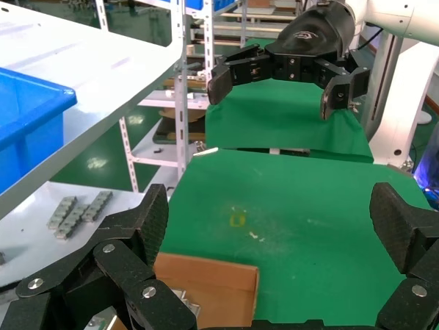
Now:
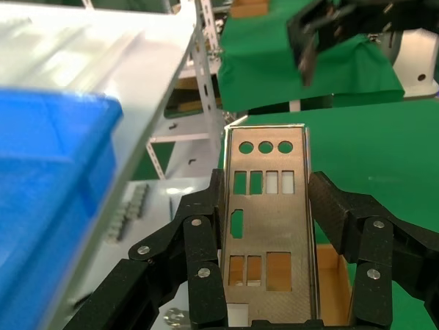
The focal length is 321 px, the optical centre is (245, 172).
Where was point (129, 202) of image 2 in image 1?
[89, 205]
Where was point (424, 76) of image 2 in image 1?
[400, 151]
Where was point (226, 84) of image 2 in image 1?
[213, 121]
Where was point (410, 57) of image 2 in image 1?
[388, 132]
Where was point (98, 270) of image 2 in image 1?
[39, 260]
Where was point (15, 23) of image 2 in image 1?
[24, 25]
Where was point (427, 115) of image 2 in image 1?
[376, 178]
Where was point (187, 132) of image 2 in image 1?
[170, 159]
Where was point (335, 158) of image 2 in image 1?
[283, 198]
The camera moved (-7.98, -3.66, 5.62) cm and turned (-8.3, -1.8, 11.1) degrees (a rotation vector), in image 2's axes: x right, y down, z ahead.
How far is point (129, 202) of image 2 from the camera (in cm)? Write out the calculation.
Match in image 1: (89, 205)
Lens distortion: small
Without the rotation = (89, 205) rotated by (8.3, 1.8, -11.1) degrees = (107, 186)
Parallax in x = 107 - 129 = -22 px
Pixels from centre = 107 - 245 = -138 px
Depth = (focal length × move right - pixels from centre × move ahead) / parallax = (321 × (-7.98) - (-138) × 5.62) / (-22) = (-2561.58 - (-775.56)) / (-22) = -1786.02 / (-22) = 81.2 cm
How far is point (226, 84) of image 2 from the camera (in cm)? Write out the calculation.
Match in image 1: (213, 121)
Lens distortion: small
Without the rotation = (213, 121) rotated by (8.3, 1.8, -11.1) degrees = (208, 79)
Parallax in x = 208 - 226 = -18 px
Pixels from centre = 208 - 245 = -37 px
Depth = (focal length × move right - pixels from centre × move ahead) / parallax = (321 × (-7.98) - (-37) × 5.62) / (-18) = (-2561.58 - (-207.94)) / (-18) = -2353.64 / (-18) = 130.8 cm
